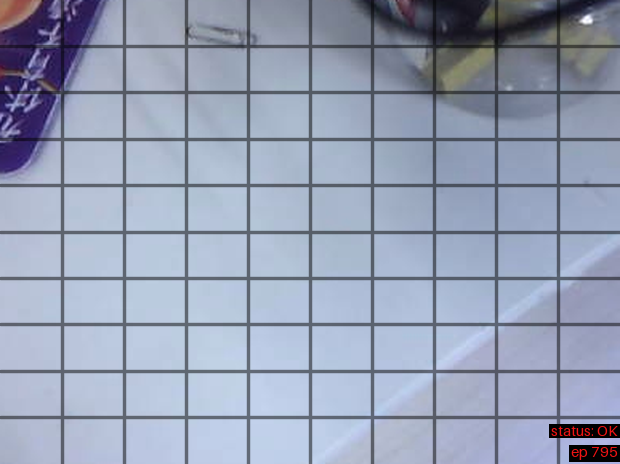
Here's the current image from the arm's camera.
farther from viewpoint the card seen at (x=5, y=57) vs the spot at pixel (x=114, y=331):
The card seen at (x=5, y=57)
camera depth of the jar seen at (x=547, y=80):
279 millimetres
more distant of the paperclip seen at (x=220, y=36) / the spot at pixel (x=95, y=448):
The paperclip seen at (x=220, y=36)
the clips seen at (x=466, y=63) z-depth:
261 millimetres
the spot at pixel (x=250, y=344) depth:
245 millimetres
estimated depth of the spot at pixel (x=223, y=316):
249 millimetres
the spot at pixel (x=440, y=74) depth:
271 millimetres
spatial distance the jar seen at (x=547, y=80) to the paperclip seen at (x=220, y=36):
130 millimetres
